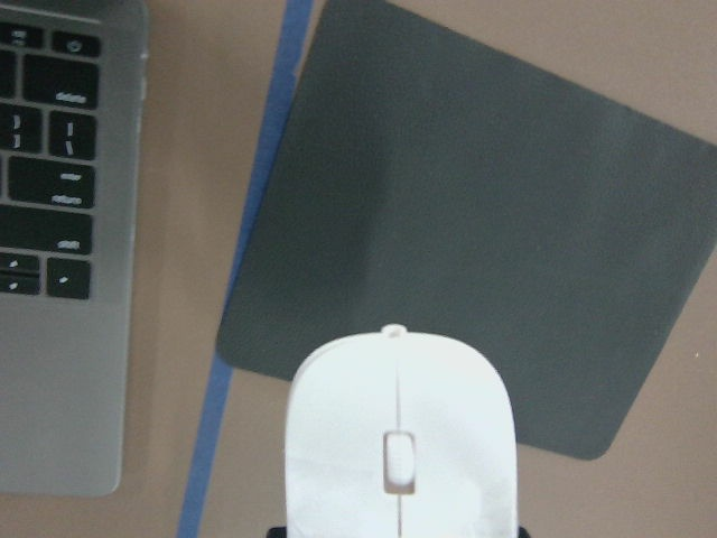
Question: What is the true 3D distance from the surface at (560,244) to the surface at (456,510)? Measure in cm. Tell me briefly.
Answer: Estimated: 15.0 centimetres.

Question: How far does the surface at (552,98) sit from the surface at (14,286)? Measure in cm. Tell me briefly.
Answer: Close to 23.6 centimetres.

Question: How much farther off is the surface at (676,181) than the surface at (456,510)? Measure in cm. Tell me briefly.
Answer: The surface at (676,181) is 11.1 centimetres farther back.

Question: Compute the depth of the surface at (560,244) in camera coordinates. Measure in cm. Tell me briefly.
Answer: The depth is 24.0 centimetres.

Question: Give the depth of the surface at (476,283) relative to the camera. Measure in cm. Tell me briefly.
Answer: That's 24.0 centimetres.

